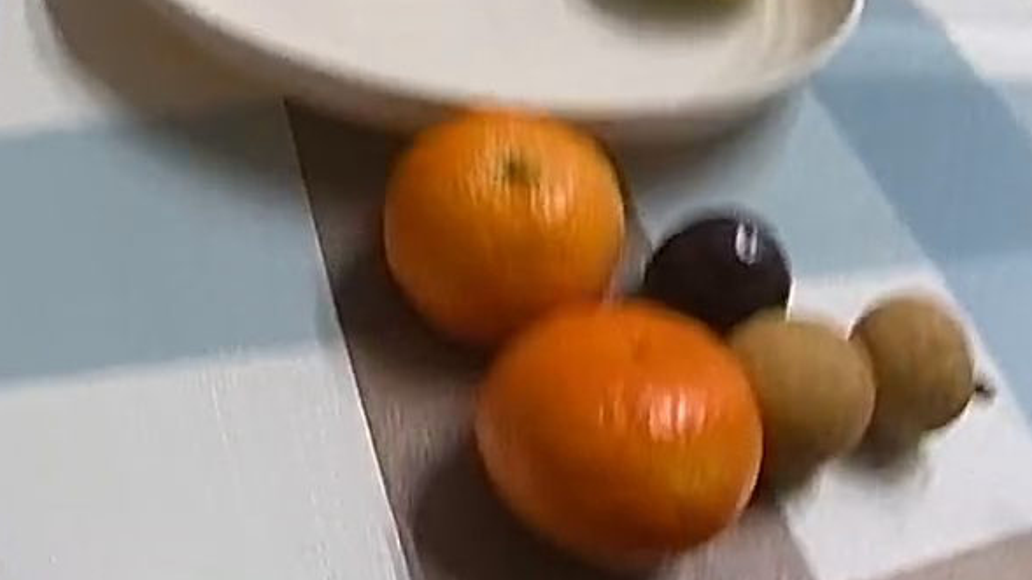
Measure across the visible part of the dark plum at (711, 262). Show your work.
True size ≈ 2.6 cm
Opposite edges: (662, 239), (790, 300)
Size in the image = √((790 - 662)² + (300 - 239)²) = 142 px
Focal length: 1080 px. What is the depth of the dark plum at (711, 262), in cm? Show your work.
Depth = focal length × true size / size in the image = 1080 × 2.6 / 142 = 19.8 cm
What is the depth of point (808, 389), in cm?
16.7
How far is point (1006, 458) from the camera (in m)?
0.196
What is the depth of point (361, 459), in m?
0.172
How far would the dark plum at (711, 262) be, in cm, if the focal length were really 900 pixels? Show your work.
Depth = focal length × true size / size in the image = 900 × 2.6 / 142 = 16.5 cm
